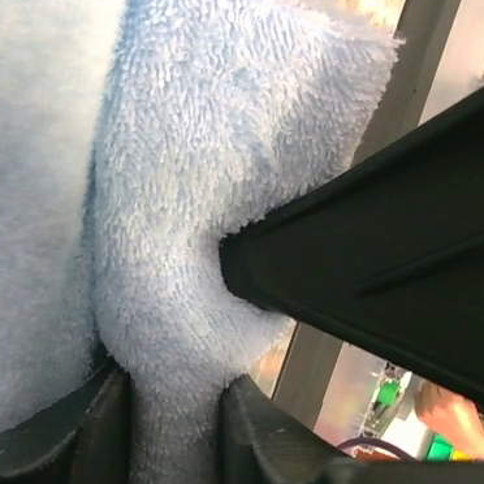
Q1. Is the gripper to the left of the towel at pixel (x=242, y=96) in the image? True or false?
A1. true

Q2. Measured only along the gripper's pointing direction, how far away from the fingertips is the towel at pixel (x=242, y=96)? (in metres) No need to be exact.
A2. It's 0.02 metres.

